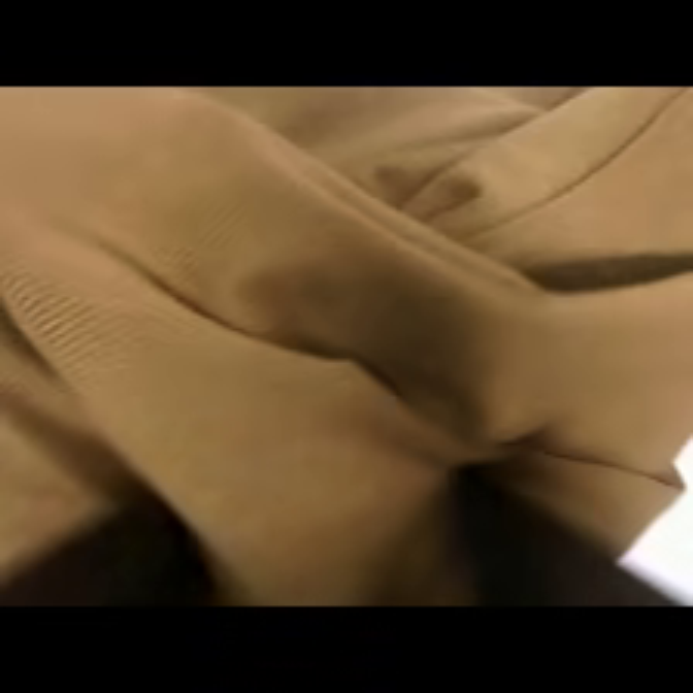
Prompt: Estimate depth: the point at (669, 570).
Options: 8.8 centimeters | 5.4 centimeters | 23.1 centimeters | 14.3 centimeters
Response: 23.1 centimeters

